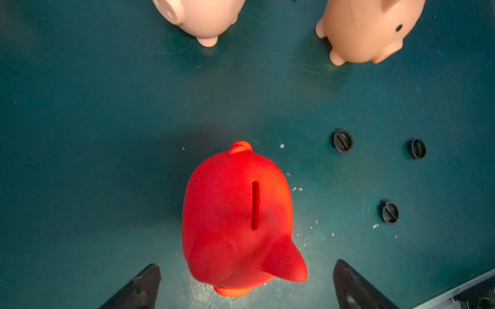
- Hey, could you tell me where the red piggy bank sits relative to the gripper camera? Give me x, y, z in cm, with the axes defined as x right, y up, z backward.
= (-0.3, -5.5, -11.4)
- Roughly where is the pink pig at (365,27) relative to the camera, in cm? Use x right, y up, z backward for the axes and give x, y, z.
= (14.8, 15.3, -21.3)
